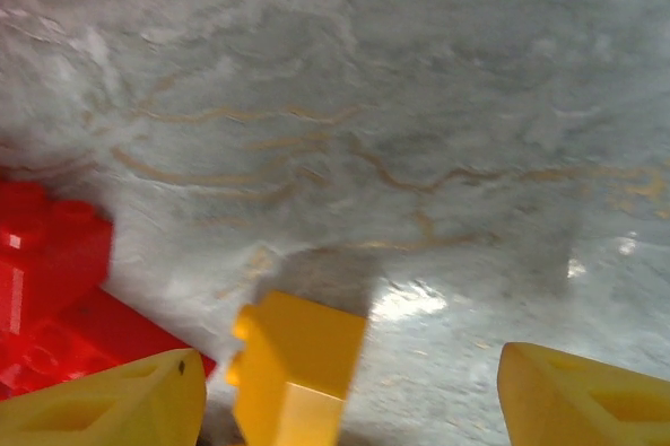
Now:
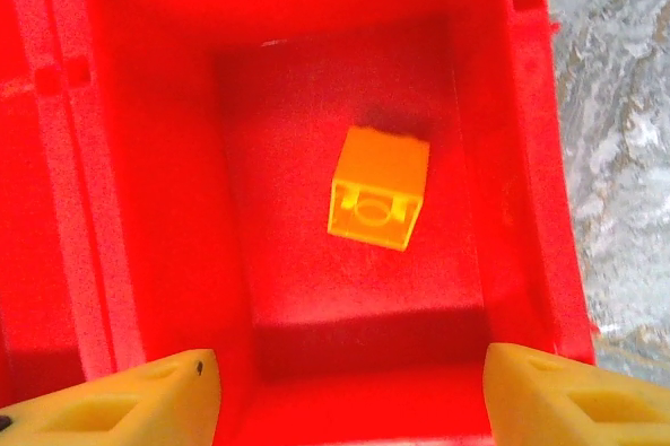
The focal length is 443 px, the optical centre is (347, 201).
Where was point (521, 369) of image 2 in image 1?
on the gripper
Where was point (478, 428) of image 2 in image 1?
out of view
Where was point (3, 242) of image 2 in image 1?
out of view
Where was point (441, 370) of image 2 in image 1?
out of view
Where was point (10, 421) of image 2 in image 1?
on the gripper
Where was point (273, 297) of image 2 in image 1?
out of view
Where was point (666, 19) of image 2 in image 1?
out of view
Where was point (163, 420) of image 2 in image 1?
on the gripper
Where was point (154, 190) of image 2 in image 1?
out of view
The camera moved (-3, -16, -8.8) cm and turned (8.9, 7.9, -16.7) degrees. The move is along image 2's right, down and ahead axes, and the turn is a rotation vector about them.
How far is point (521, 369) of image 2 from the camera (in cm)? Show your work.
Same point in image 1: it moves with the camera, so can't triangulate
Estimated depth ≈ 7.7 cm
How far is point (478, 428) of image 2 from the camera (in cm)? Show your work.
Same point in image 1: out of view, so can't triangulate
Estimated depth ≈ 14.1 cm
